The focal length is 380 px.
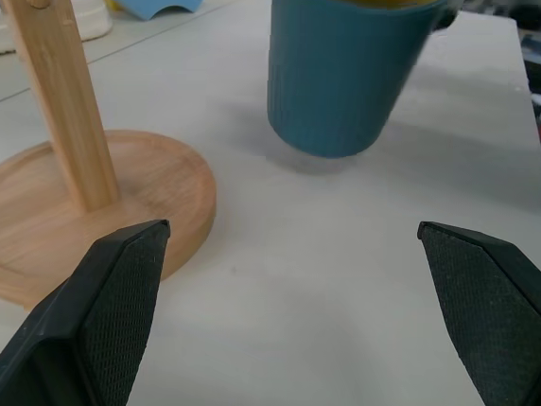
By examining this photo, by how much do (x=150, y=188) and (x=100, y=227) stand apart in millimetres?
35

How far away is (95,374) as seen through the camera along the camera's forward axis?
0.061m

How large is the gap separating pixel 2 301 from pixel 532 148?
0.357 m

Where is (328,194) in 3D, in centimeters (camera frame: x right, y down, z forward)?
(3.5, -0.5, 22.7)

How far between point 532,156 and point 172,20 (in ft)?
1.294

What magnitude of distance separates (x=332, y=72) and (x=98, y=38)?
309 millimetres

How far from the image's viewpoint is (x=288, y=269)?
18.4 cm

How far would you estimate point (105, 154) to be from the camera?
0.579ft

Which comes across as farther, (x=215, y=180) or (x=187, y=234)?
(x=215, y=180)

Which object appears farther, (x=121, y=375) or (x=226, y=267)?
(x=226, y=267)

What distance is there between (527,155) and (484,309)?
0.263 m

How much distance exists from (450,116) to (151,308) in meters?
0.304

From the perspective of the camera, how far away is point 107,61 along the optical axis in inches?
13.64

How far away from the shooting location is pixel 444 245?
91 mm

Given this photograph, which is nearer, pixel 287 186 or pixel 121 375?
pixel 121 375

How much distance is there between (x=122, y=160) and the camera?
0.222m

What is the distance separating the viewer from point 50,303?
0.205ft

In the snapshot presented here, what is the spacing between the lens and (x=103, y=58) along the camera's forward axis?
1.146 feet

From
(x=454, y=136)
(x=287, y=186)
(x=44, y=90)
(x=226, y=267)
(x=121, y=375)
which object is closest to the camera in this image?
(x=121, y=375)

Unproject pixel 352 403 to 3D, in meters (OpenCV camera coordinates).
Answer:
(0.029, 0.072, 0.134)

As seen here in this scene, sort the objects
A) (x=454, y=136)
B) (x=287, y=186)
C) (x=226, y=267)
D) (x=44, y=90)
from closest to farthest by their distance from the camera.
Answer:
(x=44, y=90), (x=226, y=267), (x=287, y=186), (x=454, y=136)

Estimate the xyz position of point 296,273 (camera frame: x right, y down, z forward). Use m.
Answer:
(0.013, 0.034, 0.182)

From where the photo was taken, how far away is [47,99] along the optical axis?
147 mm
